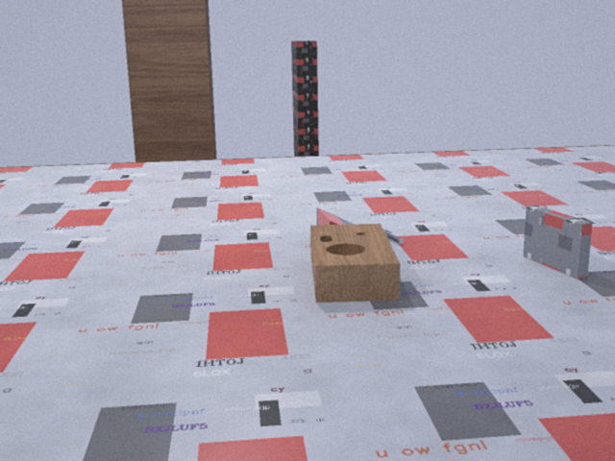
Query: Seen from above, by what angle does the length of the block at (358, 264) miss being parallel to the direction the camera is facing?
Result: 1 deg.
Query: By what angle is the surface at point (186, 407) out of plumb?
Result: 90 deg.
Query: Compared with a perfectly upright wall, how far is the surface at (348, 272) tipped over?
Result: 0 deg.
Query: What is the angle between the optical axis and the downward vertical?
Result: 75 deg.
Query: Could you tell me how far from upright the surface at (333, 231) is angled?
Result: 89 deg.
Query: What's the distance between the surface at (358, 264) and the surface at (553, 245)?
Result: 21 centimetres.
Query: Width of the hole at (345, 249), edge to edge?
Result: 4 centimetres.
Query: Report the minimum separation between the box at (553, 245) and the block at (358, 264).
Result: 15 centimetres.
